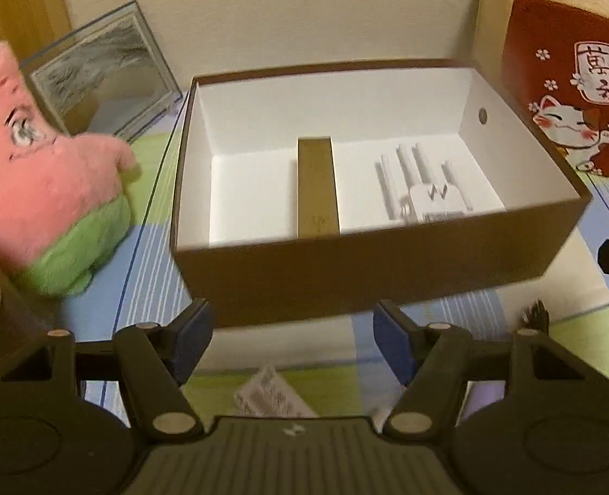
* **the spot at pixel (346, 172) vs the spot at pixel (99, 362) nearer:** spot at pixel (99, 362)
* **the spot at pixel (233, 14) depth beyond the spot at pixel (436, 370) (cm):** 43.2
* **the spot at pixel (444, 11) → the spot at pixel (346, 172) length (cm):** 33.6
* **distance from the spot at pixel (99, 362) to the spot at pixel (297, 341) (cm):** 26.3
